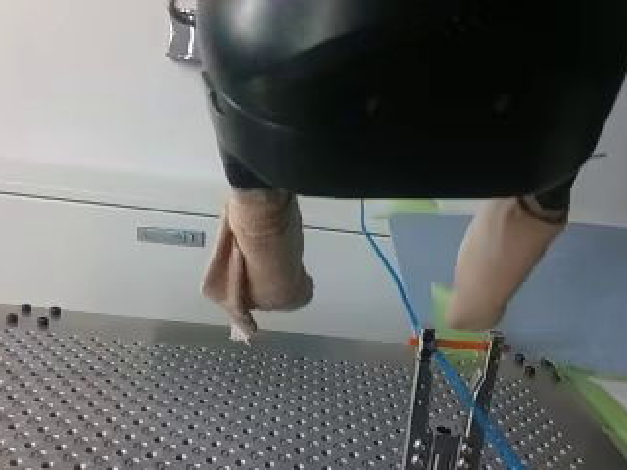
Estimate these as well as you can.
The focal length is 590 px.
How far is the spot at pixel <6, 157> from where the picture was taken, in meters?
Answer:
1.284 m.
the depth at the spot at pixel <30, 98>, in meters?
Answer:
1.271 m.
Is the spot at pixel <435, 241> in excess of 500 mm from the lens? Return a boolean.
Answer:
True
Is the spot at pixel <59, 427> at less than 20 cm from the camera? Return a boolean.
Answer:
False
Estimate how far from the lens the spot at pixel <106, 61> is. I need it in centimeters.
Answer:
126.3 cm.
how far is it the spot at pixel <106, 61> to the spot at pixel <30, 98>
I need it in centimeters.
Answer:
17.4 cm.
